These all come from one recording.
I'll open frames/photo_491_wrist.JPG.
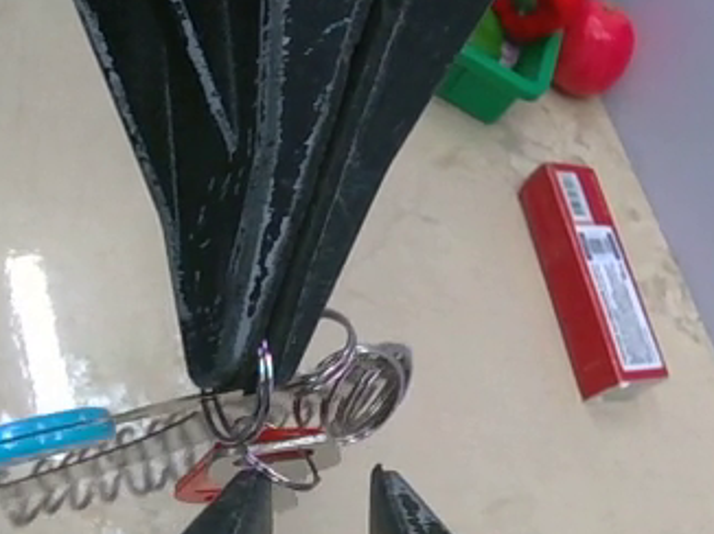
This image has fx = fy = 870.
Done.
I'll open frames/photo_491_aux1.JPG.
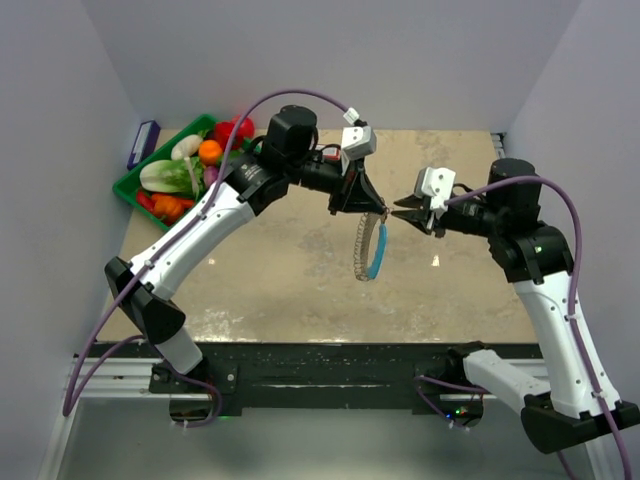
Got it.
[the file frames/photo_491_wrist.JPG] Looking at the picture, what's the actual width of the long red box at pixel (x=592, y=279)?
6.4 centimetres
